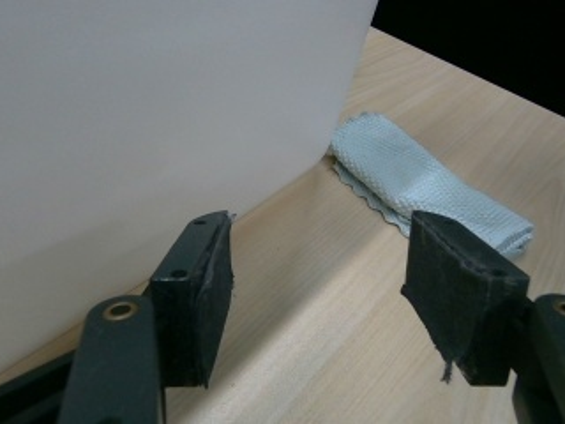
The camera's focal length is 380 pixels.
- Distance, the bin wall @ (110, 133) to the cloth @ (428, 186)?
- Estimated: 19.1 cm.
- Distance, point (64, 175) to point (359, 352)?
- Estimated: 13.8 cm.
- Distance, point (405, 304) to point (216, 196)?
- Estimated: 10.9 cm.
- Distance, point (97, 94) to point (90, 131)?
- Estimated: 1.1 cm.
